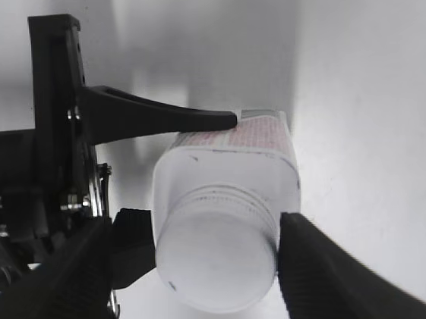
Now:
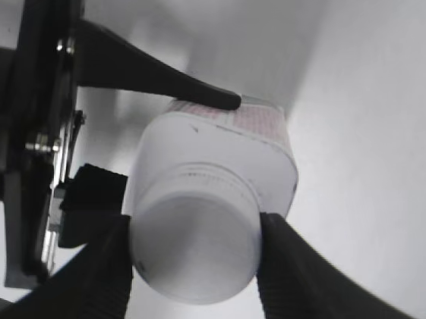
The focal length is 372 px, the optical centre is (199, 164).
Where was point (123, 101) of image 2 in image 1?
[140, 143]
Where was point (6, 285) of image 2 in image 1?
out of view
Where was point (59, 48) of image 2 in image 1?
[69, 117]
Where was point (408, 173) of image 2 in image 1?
out of view
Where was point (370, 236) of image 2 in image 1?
[411, 208]
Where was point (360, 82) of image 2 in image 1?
[353, 66]
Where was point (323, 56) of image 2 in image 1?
[309, 52]
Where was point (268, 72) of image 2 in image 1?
[263, 81]
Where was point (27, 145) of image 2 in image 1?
[62, 207]
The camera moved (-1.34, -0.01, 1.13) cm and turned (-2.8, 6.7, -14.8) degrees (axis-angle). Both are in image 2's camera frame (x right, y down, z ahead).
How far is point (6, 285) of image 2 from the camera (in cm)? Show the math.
In image 1: out of view, so can't triangulate
Estimated depth ≈ 18.2 cm
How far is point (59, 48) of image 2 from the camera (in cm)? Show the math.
In image 1: (69, 117)
Lens distortion: small
Without the rotation = (69, 117) rotated by (2.8, -6.7, 14.8) degrees = (37, 56)
Disparity in x = 37 − 59 = -22 px
Pixels from centre = 37 − 199 = -162 px
Depth = (focal length × move right − pixels from centre × move ahead) / disparity = (372 × (-1.34) − (-162) × 1.13) / (-22) = (-498.48 − (-183.06)) / (-22) = -315.42 / (-22) = 14.3 cm
